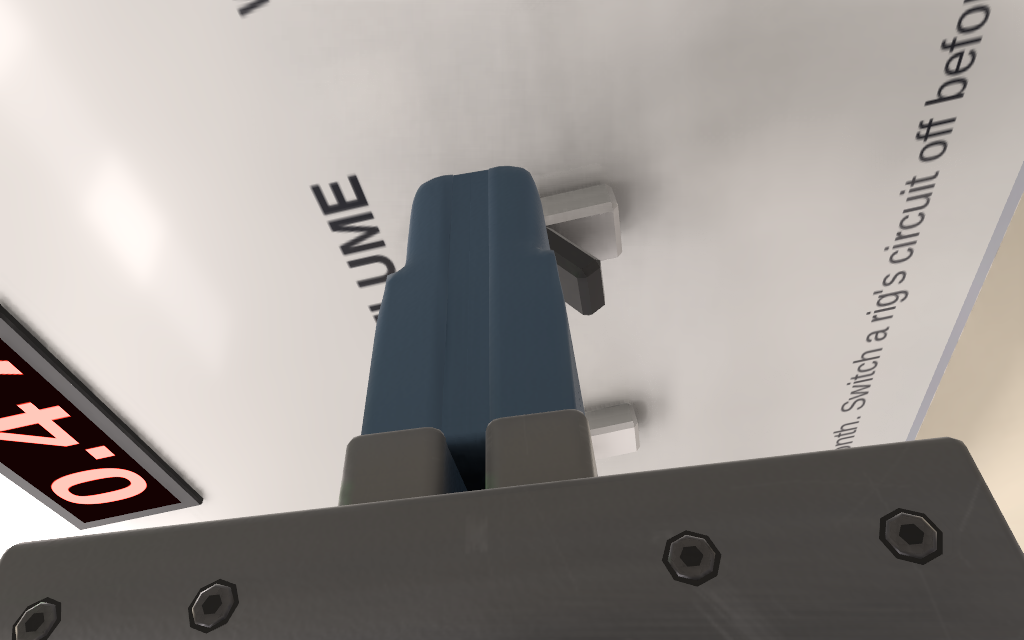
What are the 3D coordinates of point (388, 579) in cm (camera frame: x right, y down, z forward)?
(-1.1, 2.3, 6.4)

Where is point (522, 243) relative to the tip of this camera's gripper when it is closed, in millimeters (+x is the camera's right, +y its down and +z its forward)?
(5, 1, -29)

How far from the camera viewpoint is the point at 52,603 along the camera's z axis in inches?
2.71

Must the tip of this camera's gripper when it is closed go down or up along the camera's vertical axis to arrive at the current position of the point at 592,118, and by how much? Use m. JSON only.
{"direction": "up", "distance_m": 0.033}

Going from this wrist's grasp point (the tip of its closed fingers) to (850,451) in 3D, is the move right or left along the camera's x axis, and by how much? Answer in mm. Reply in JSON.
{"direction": "right", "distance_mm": 34}

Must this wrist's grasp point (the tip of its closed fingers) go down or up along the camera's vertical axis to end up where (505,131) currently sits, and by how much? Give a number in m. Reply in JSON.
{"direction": "up", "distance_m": 0.030}

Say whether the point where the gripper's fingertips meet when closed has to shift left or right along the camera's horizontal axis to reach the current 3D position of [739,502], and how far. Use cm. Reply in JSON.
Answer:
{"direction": "right", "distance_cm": 2.3}

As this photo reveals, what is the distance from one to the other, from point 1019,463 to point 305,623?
595 mm

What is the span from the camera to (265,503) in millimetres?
257

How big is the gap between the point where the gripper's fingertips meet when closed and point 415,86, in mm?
43

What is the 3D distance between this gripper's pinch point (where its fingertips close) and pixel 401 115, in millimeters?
43

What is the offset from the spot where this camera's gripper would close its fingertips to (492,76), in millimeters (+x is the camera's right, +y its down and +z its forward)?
(-1, -38, 18)

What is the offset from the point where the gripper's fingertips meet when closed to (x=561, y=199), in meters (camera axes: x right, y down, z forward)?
(0.015, -0.017, 0.039)

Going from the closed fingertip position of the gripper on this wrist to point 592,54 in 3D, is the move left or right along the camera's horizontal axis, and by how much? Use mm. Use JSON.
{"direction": "right", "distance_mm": 20}

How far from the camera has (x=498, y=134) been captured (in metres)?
0.159

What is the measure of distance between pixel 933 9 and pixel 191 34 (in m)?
0.149

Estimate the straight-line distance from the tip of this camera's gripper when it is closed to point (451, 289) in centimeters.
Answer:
3.3

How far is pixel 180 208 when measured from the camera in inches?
6.39

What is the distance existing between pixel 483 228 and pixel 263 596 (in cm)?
5.9

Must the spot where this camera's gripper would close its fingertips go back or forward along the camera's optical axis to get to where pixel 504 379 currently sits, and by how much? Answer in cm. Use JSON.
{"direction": "back", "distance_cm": 4.6}
